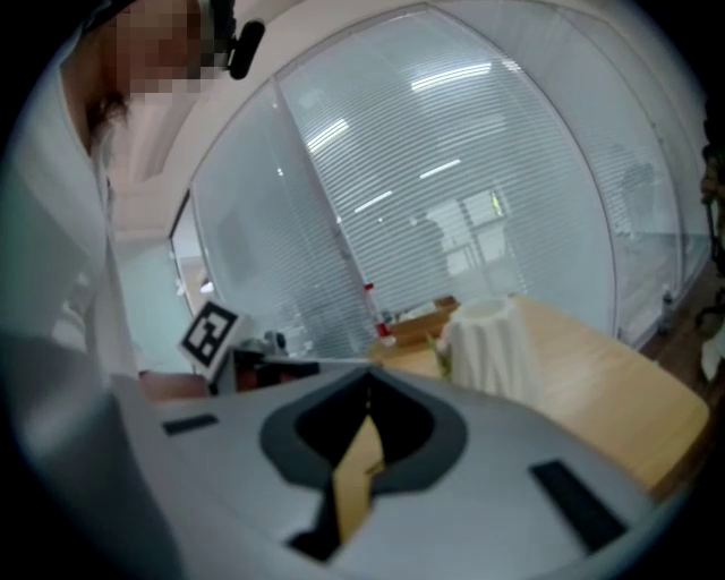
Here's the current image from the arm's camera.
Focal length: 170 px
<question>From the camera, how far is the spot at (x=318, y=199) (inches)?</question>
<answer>26</answer>
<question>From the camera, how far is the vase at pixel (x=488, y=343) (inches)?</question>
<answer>3</answer>
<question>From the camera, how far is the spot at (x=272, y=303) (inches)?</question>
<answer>35</answer>
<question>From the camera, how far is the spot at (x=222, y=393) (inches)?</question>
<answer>4</answer>
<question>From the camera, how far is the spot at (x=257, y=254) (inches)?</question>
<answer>33</answer>
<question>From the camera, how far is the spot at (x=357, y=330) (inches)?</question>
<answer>29</answer>
